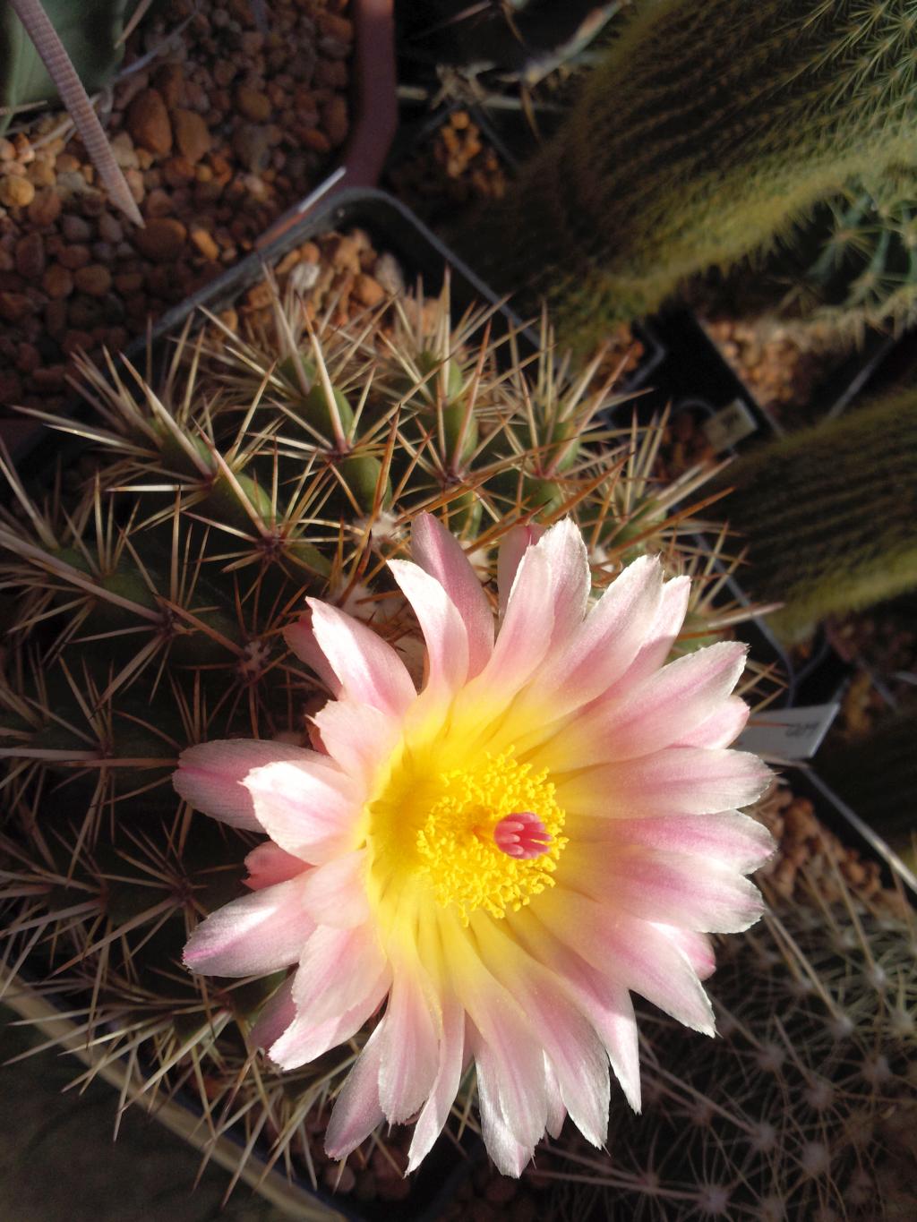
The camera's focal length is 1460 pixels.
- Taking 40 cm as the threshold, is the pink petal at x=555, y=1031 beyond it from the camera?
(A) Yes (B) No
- B
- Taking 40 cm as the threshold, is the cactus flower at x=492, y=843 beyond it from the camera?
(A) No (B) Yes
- A
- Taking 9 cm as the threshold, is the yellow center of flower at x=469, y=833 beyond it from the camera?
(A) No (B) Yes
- B
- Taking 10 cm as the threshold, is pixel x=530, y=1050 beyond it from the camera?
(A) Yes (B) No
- A
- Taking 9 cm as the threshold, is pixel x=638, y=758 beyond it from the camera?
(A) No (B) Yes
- B
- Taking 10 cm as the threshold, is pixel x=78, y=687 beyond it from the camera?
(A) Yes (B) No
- A
